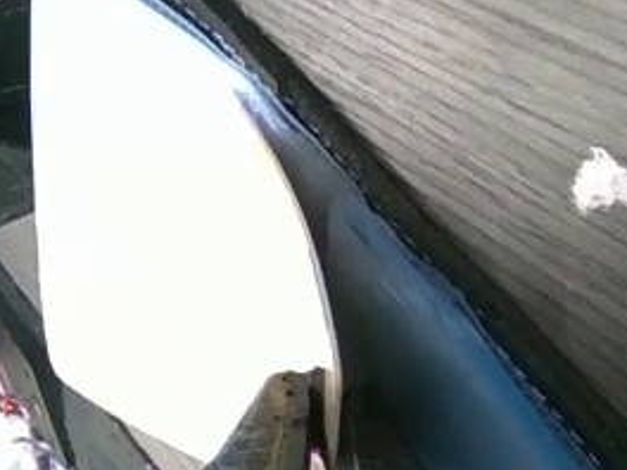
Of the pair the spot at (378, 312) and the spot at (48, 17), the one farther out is the spot at (48, 17).
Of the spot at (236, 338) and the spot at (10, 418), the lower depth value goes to the spot at (236, 338).
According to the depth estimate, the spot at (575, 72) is 9.0 cm from the camera.
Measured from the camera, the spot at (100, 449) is 38.9 cm away.
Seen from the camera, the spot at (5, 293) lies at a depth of 41.9 cm.
